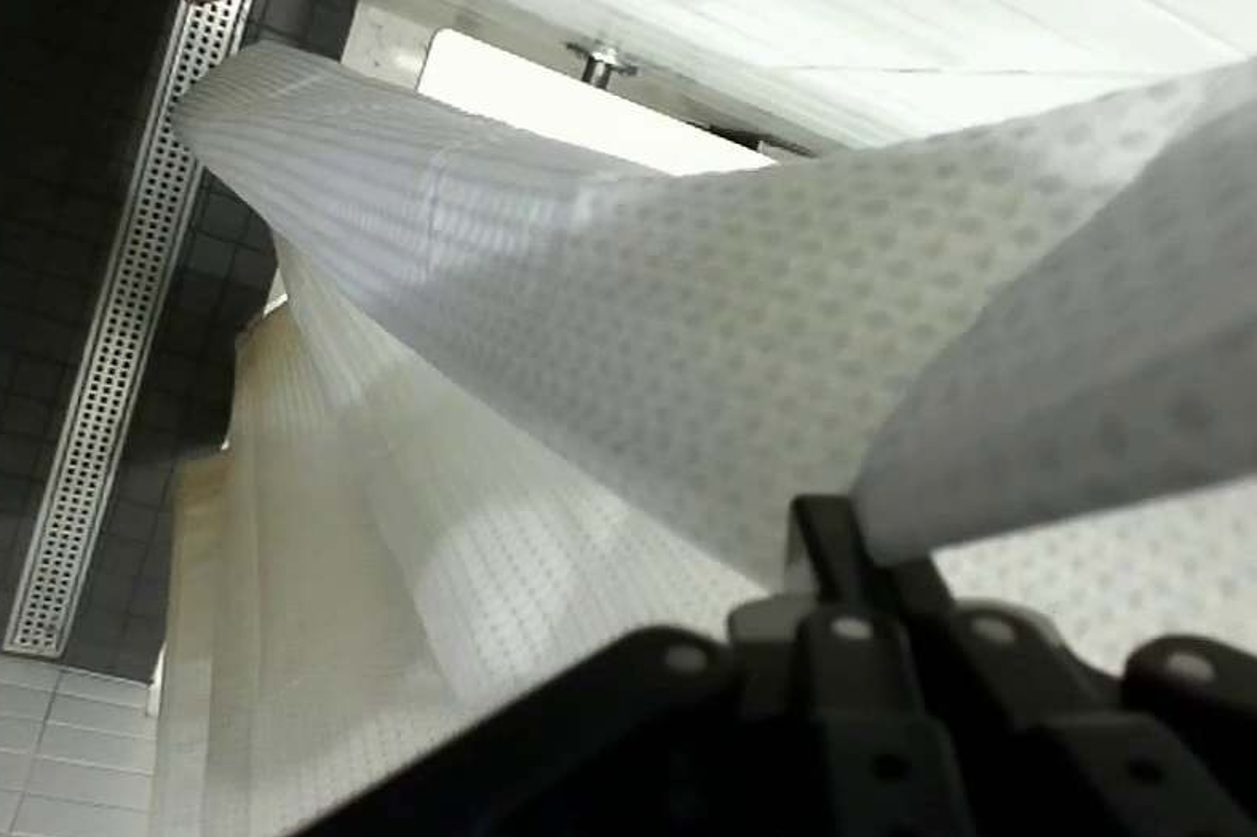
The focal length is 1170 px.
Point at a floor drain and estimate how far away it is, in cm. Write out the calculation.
Position in the image: (122, 326)
Edge pixels: (26, 654), (216, 1)
Apparent span = √((216 − 26)² + (654 − 1)²) = 680 px
Actual span ≈ 84.2 cm
Depth = focal length × actual span / apparent span = 1170 × 84.2 / 680 = 144.9 cm
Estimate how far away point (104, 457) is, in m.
1.442
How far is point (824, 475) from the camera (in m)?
0.169
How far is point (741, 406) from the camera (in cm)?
18.1
